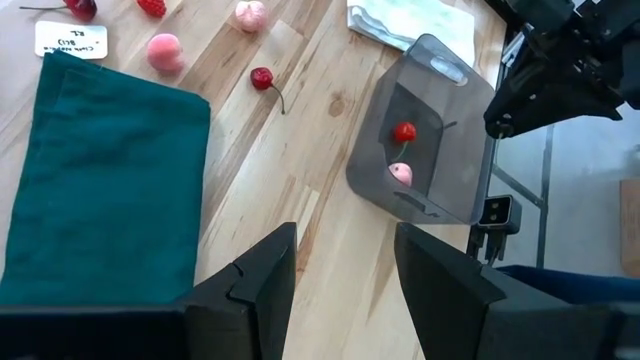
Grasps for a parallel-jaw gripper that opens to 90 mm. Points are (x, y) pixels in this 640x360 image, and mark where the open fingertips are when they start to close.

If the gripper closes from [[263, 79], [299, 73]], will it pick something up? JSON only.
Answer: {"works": false, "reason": "finger_hits_object"}

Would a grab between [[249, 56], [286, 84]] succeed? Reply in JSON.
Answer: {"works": false, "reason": "slips"}

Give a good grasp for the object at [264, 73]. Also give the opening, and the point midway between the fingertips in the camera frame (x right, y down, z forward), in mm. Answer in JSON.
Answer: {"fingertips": [[241, 68], [280, 95]], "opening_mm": 48, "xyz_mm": [-65, -109, 348]}

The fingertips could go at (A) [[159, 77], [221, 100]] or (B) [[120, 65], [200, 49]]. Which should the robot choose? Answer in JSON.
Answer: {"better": "B", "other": "slips"}

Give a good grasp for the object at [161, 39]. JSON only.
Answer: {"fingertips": [[133, 52], [193, 66]]}

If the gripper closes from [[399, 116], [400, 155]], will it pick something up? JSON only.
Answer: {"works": true}

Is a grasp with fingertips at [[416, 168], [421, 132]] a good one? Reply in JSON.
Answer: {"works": false, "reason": "misses"}

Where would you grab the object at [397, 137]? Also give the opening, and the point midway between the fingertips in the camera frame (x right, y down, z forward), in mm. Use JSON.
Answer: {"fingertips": [[394, 151], [403, 120]], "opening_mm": 51, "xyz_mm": [101, -62, 423]}

